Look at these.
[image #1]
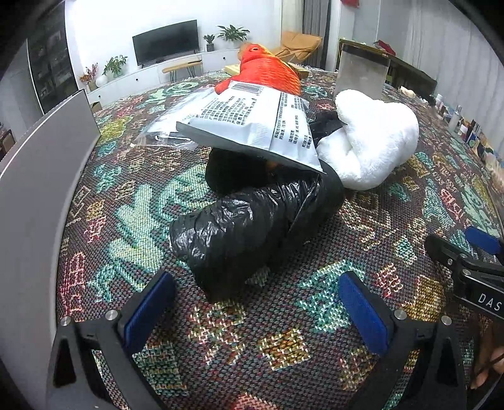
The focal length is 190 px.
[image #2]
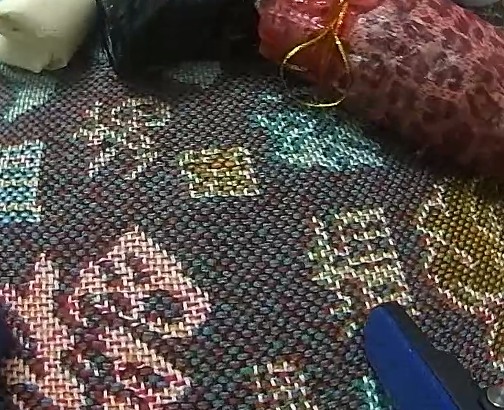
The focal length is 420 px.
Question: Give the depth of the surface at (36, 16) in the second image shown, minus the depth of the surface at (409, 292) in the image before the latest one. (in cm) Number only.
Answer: 3.3

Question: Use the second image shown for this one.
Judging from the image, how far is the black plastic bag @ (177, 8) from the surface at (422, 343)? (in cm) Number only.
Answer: 12.8

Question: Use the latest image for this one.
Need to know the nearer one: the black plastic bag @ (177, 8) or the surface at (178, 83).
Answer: black plastic bag @ (177, 8)

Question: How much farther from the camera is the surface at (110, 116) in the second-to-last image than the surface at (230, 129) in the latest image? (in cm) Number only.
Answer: 15.2

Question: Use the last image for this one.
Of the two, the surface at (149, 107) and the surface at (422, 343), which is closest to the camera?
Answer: surface at (422, 343)

